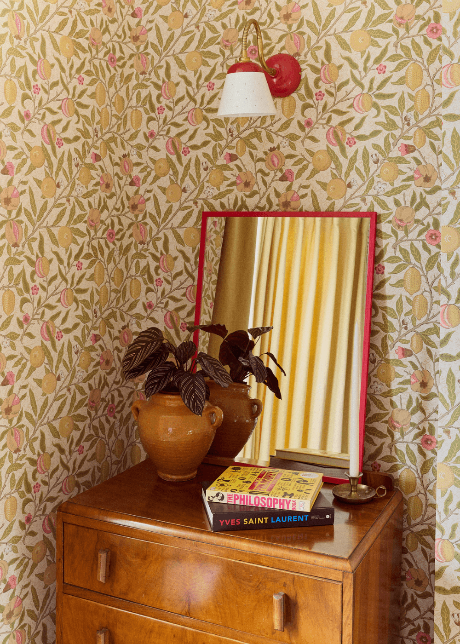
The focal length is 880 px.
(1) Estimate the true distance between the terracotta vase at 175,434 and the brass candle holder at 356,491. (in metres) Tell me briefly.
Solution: About 0.38 m.
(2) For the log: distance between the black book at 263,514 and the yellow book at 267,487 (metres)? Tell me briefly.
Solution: Just about 0.06 m.
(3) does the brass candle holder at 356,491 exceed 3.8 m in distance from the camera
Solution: no
